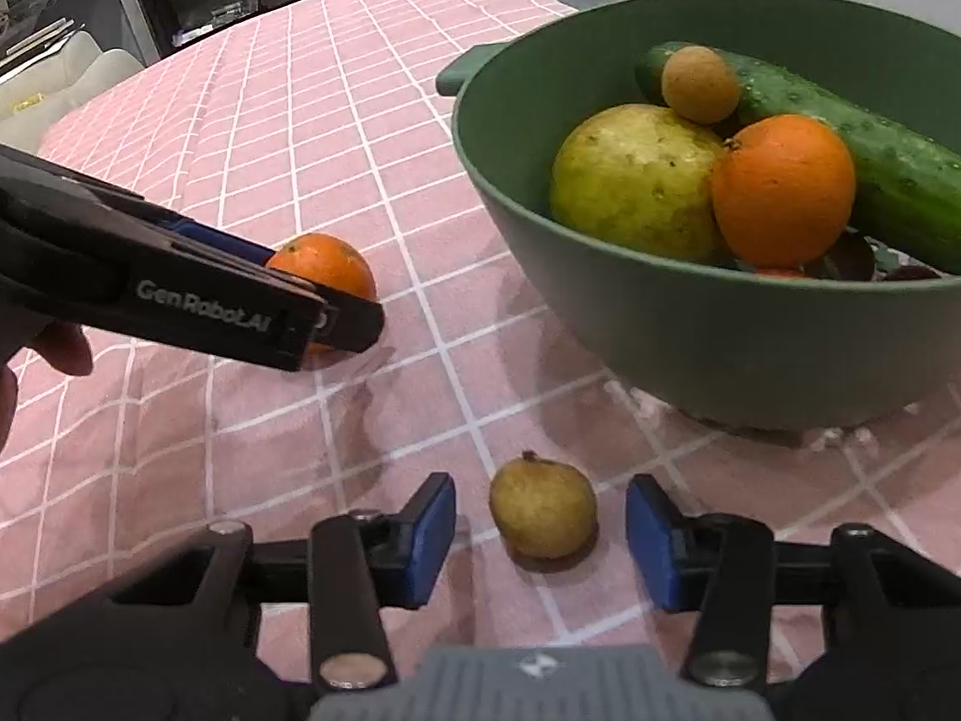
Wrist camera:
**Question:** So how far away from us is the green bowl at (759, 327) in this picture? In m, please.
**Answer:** 0.116

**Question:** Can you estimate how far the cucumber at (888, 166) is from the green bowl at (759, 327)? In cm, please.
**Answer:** 9.1

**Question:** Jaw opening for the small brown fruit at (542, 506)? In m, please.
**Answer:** 0.027

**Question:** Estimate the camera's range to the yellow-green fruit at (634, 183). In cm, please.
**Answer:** 18.5

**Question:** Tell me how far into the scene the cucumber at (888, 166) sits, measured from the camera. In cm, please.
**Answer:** 16.3

